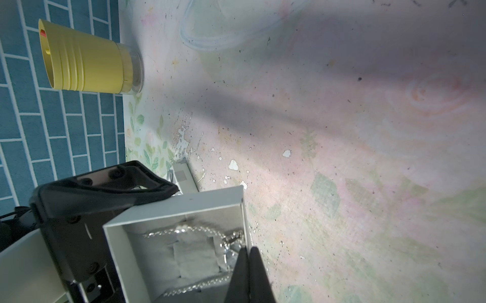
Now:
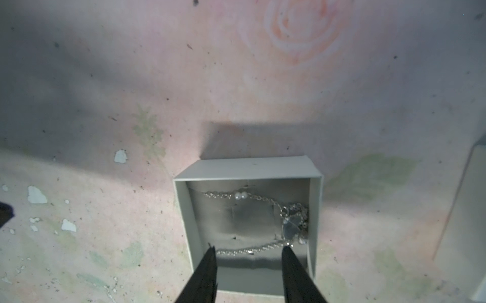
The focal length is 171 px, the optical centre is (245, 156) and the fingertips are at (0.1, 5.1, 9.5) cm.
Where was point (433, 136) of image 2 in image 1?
out of view
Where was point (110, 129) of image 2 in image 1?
[286, 138]
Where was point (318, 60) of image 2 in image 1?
[447, 115]
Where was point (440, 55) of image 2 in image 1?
out of view
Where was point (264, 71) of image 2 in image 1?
[399, 118]
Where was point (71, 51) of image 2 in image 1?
[279, 99]
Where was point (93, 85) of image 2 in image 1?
[285, 115]
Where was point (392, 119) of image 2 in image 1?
out of view
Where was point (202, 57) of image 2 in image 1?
[356, 107]
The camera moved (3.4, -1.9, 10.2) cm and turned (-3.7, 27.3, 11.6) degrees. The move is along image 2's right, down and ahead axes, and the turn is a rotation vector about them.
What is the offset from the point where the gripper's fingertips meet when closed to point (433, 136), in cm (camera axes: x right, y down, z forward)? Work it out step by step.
Match in image 1: out of view, so can't triangulate
Depth ≈ 9.3 cm
Right of the camera = (x - centre x) * depth / focal length = (433 - 245) * 9.3 / 171 = 10.2 cm
Down from the camera = (y - centre y) * depth / focal length = (136 - 156) * 9.3 / 171 = -1.1 cm
Offset = (right, down, depth) - fingertips = (10.2, -1.1, 9.3) - (0.1, 5.1, 9.5) = (10.1, -6.2, -0.2) cm
Between the fingers? no
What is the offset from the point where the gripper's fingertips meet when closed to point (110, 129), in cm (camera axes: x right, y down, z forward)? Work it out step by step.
Match in image 1: (286, 138)
Lens distortion: small
Without the rotation = (286, 138) rotated by (3.7, -27.3, -11.6) degrees = (198, 127)
Parallax in x = 198 - 110 = 88 px
Pixels from centre = 198 - 245 = -47 px
Depth = (focal length * move right - pixels from centre * move ahead) / parallax = (171 * 3.4 - (-47) * 10.2) / 88 = (581.4 - (-479.4)) / 88 = 1060.8 / 88 = 12.1 cm
Right of the camera = (x - centre x) * depth / focal length = (110 - 245) * 12.1 / 171 = -9.6 cm
Down from the camera = (y - centre y) * depth / focal length = (129 - 156) * 12.1 / 171 = -1.9 cm
Offset = (right, down, depth) - fingertips = (-9.6, -1.9, 12.1) - (0.1, 5.1, 9.5) = (-9.7, -7.0, 2.6) cm
Between the fingers? no
